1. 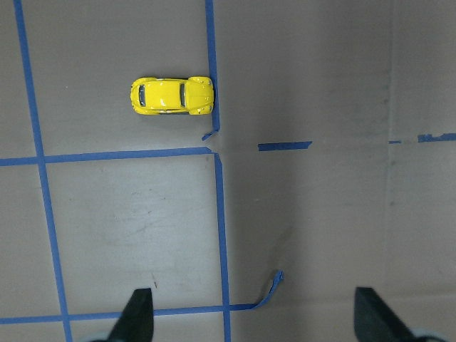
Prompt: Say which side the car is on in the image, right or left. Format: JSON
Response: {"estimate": "left"}

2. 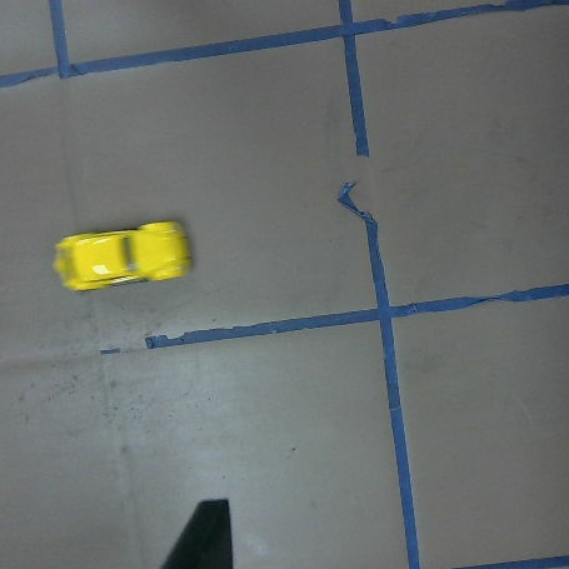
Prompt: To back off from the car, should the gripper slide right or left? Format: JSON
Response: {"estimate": "right"}

